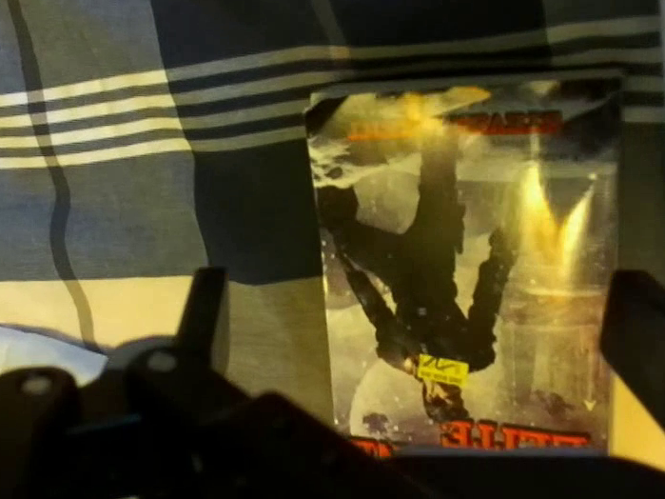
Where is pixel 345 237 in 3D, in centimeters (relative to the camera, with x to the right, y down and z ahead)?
(0.5, -0.5, 27.2)

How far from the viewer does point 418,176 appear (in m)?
0.255

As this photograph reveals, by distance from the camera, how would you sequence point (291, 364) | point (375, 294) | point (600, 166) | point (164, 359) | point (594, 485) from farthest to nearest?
point (291, 364) > point (375, 294) > point (600, 166) > point (164, 359) > point (594, 485)

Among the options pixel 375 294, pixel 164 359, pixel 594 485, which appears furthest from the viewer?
pixel 375 294

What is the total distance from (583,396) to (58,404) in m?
0.208

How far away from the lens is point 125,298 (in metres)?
0.341

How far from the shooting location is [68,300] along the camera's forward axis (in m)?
0.353

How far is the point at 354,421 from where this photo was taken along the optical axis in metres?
0.296

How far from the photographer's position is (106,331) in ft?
1.156

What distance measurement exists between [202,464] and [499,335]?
0.606ft

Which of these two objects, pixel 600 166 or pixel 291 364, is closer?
pixel 600 166

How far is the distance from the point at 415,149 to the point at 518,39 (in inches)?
2.04

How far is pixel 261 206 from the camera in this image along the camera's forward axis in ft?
0.982

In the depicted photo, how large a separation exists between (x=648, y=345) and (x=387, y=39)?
0.158 m

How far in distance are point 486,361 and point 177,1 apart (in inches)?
7.49

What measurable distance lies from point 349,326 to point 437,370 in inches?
1.50

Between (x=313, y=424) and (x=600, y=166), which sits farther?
(x=600, y=166)

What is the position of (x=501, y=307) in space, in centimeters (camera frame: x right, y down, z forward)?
(6.1, 2.1, 26.0)

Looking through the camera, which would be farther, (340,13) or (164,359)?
(340,13)

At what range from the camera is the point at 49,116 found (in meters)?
0.324

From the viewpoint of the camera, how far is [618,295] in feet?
0.524

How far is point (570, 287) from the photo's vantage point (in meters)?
0.250

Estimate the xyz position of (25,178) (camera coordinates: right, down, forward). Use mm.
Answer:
(-154, -36, 339)
